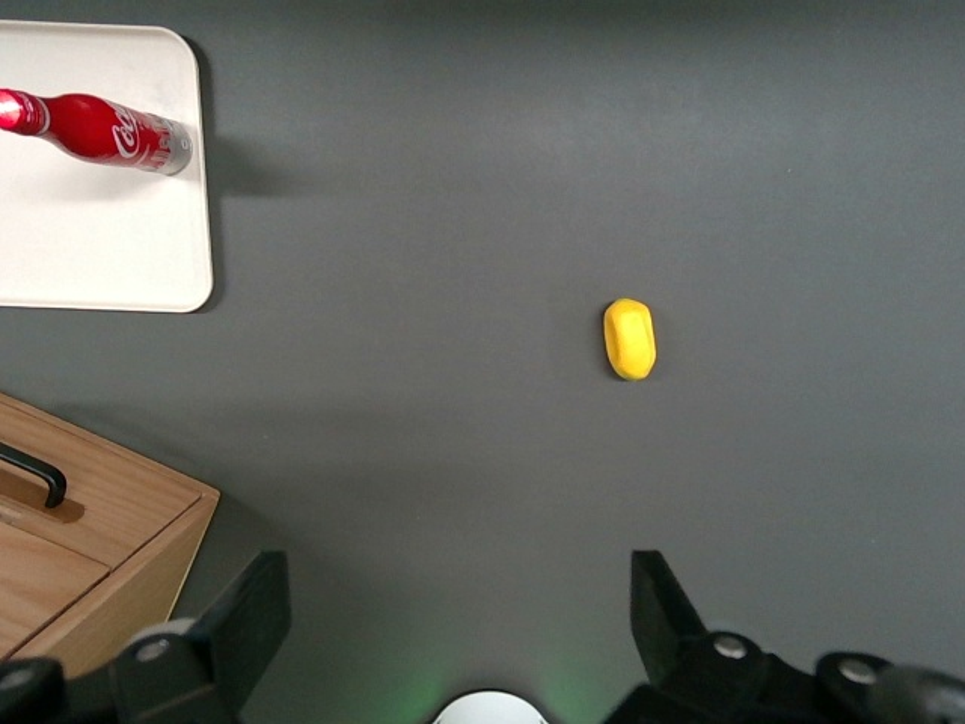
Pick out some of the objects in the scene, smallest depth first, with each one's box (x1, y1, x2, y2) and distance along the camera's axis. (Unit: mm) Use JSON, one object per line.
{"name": "red bottle", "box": [0, 89, 191, 175], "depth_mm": 440}
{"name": "wooden box", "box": [0, 395, 219, 676], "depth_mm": 459}
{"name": "yellow object", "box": [603, 299, 656, 380], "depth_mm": 556}
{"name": "white tray", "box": [0, 21, 213, 312], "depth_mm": 585}

